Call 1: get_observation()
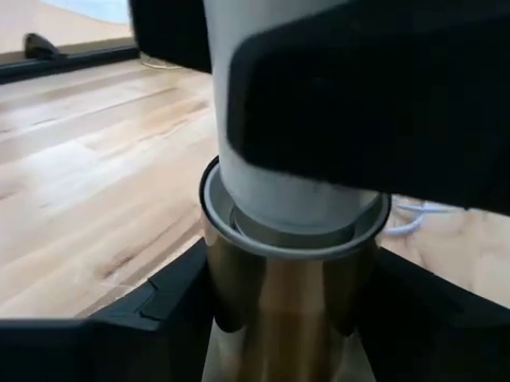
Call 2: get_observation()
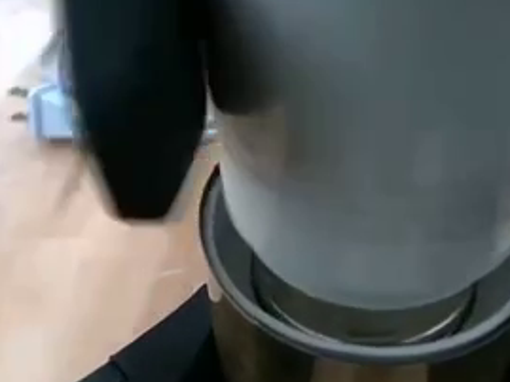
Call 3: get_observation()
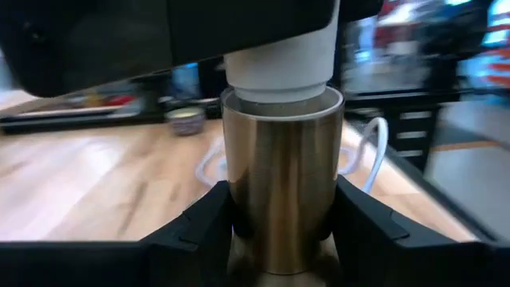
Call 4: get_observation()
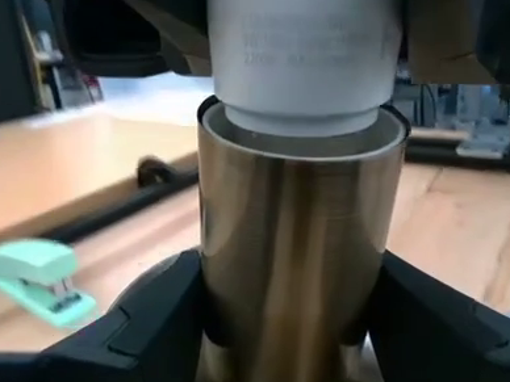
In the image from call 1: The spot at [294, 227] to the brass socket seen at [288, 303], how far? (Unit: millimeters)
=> approximately 17 millimetres
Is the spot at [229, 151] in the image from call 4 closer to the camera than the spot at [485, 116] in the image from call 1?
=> no
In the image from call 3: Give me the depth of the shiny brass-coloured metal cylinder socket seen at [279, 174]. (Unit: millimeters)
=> approximately 73 millimetres
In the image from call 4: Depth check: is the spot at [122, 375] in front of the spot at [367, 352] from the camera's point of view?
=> yes
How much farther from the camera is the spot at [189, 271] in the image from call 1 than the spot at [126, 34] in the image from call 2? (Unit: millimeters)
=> 39 millimetres
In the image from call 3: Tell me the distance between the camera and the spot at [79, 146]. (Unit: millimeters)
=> approximately 409 millimetres
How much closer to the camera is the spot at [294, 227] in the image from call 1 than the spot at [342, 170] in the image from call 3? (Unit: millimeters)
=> 234 millimetres
